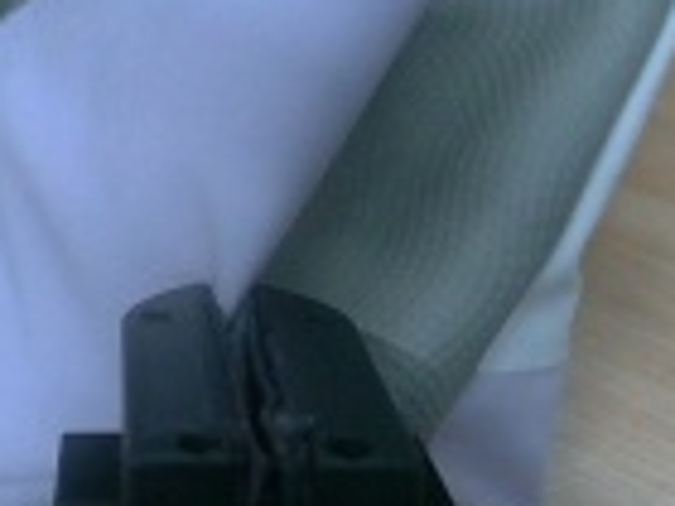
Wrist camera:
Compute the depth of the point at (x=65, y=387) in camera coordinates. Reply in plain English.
From the viewpoint of this photo, the point at (x=65, y=387) is 9.6 cm away.
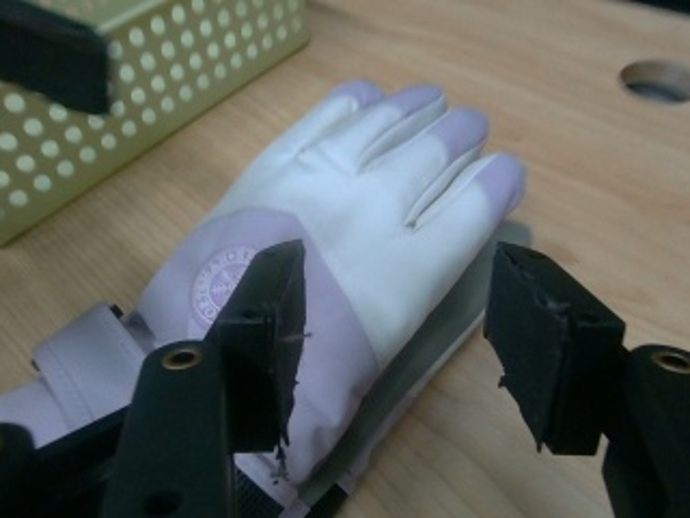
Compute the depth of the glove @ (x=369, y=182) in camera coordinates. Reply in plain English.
From the viewpoint of this photo, the glove @ (x=369, y=182) is 17.1 cm away.
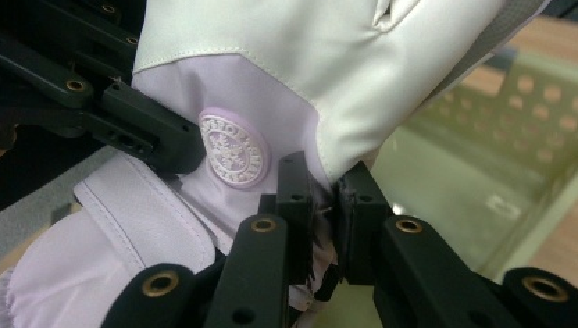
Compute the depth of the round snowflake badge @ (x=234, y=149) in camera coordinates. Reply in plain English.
From the viewpoint of this photo, the round snowflake badge @ (x=234, y=149) is 9.2 cm away.
